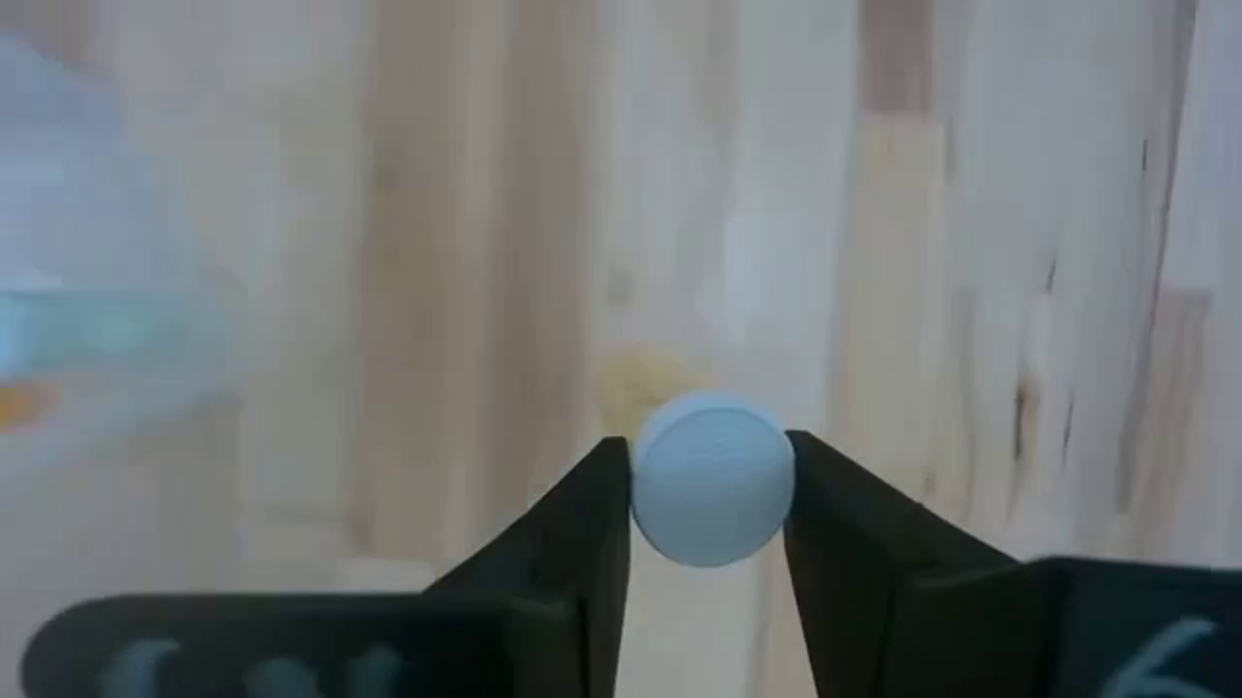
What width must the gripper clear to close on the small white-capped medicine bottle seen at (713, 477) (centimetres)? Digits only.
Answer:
2.3
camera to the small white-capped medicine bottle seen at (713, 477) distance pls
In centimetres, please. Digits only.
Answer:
9.2
